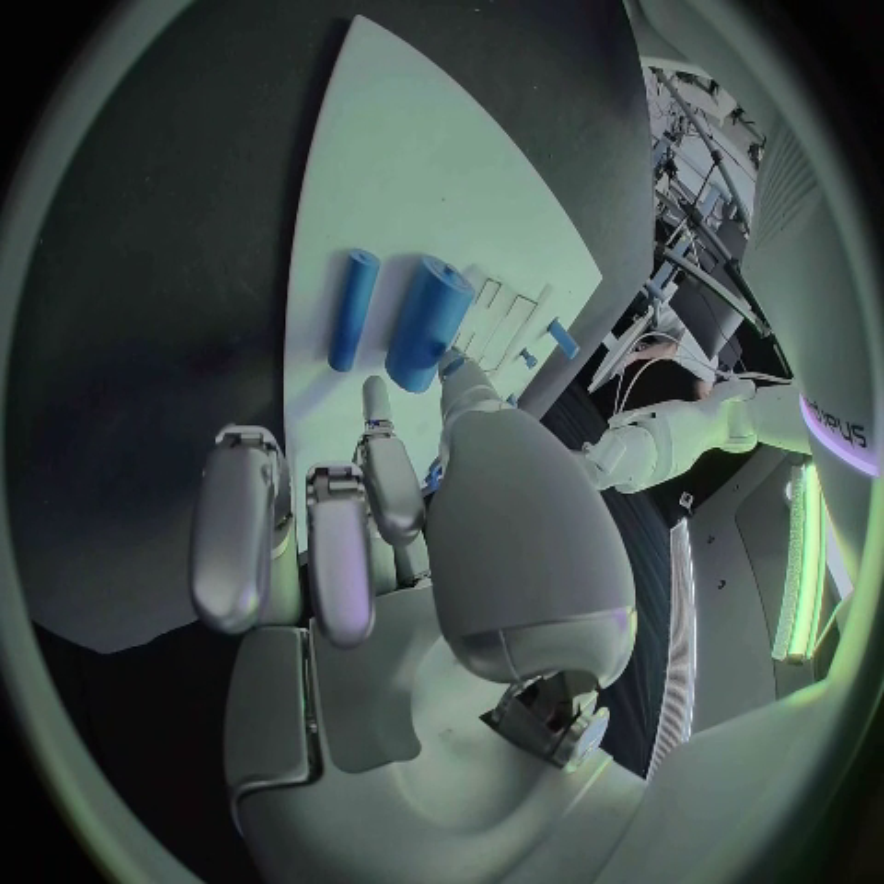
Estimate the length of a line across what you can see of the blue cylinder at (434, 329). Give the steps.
True size ~ 3.1 cm
Opposite edges: (400, 315), (454, 338)
Size in pixels = sqrt((454 - 400)**2 + (338 - 315)**2) = 59 px
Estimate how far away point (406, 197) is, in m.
0.090
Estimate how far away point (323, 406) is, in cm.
15.0
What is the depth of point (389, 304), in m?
0.129
